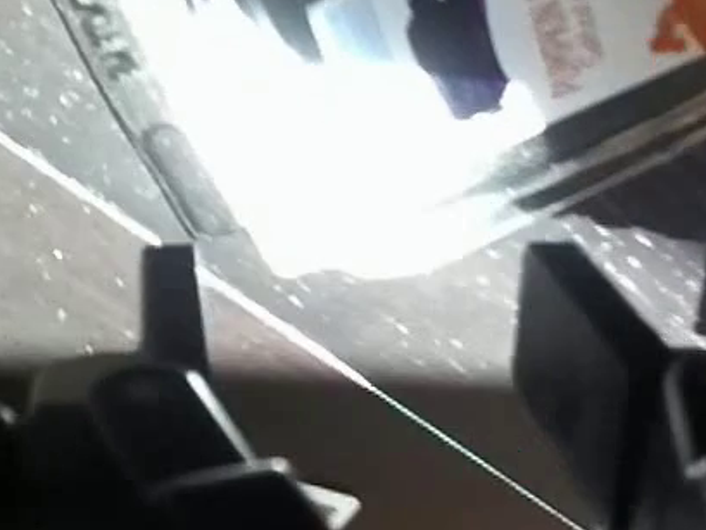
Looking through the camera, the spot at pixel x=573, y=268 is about 0.164m away.
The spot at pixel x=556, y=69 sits 0.274m from the camera.
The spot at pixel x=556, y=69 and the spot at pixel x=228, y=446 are 0.176m apart.
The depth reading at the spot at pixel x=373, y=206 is 0.283m.
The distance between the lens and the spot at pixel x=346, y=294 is 0.297m.
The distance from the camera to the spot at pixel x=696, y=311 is 0.336m.
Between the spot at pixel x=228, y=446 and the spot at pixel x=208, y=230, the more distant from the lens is the spot at pixel x=208, y=230.
